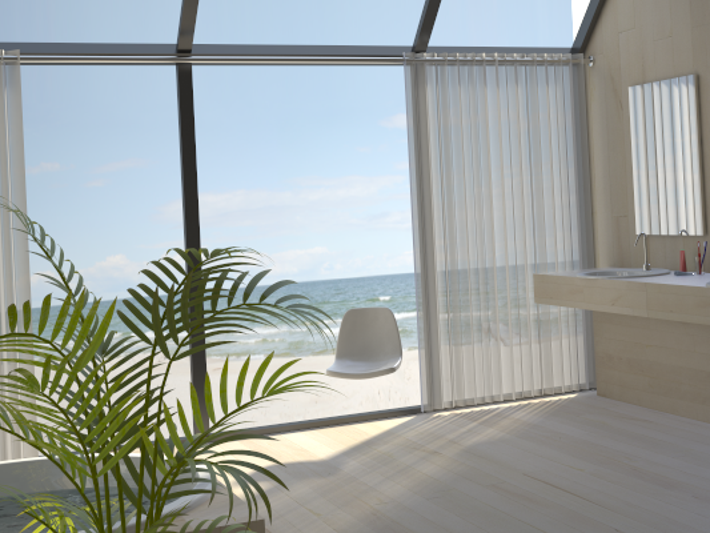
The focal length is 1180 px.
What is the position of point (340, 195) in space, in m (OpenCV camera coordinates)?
(-0.21, -1.03, 17.09)

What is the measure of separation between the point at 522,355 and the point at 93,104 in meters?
10.7

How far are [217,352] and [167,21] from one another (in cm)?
466

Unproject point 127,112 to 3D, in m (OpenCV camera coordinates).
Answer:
(-3.11, -2.12, 16.51)

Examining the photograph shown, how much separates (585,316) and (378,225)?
10.0 metres

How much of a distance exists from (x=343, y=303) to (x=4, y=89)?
37.2ft

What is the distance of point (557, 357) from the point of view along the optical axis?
7.14m

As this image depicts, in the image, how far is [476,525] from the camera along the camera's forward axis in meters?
4.55

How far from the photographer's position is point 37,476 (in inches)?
221

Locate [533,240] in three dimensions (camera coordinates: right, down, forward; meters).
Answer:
(1.07, -0.15, 7.05)

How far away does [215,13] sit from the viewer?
54.8 feet

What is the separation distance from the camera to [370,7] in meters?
17.0

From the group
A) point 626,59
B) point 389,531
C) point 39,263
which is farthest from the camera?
point 39,263

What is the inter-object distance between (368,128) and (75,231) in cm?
427

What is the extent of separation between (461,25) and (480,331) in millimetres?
10882

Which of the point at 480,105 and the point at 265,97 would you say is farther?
the point at 265,97

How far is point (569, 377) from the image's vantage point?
7.17 m

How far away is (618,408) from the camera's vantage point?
6691mm

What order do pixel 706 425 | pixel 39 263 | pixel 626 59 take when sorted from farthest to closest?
pixel 39 263 → pixel 626 59 → pixel 706 425

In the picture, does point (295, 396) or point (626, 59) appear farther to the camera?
point (295, 396)

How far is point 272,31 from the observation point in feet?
55.3

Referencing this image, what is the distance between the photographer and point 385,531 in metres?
4.58
